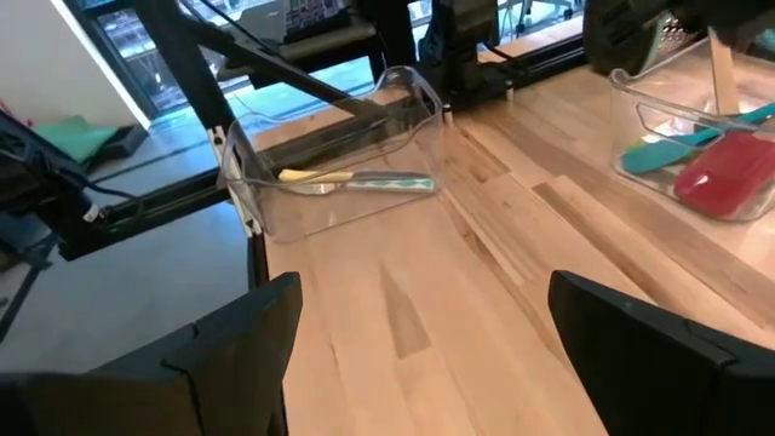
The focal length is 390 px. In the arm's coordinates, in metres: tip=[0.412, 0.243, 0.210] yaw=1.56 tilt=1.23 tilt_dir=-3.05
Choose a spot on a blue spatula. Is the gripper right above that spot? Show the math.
Blue spatula: at (660, 153)
Where the gripper would land: below the picture
Gap right in the picture ≈ 0.228 m
Gap up in the picture ≈ 0.297 m
Picture right, in the arm's axes = (cos(yaw), sin(yaw)) = (cos(1.56), sin(1.56)) = (0.011, 1.000)
Picture up, in the arm's axes = (-sin(yaw), cos(yaw)) = (-1.000, 0.011)
Move = gap right × picture right + gap up × picture up = 0.228 × (0.011, 1.000) + 0.297 × (-1.000, 0.011) = (-0.294, 0.231) m
New position = tip + move = (0.412, 0.243) + (-0.294, 0.231) = (0.118, 0.474) m
Distance to move = √((-0.294)² + 0.231²) = 0.374 m
Lined up (within 0.02 m)? 0.374 ≥ 0.02, so no
